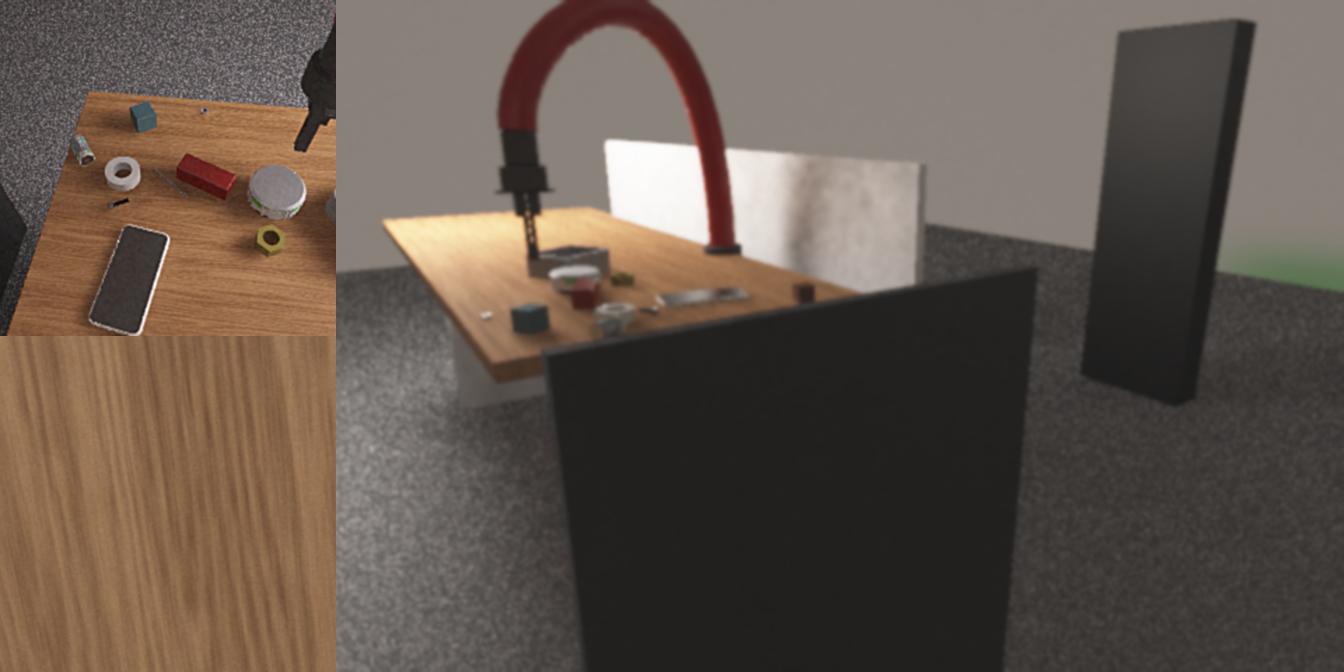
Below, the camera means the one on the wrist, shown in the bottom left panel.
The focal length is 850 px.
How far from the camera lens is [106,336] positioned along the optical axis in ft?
0.561

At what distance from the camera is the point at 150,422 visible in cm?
17.5

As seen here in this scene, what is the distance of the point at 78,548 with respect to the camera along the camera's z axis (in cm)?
18.7

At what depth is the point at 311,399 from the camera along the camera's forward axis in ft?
0.551
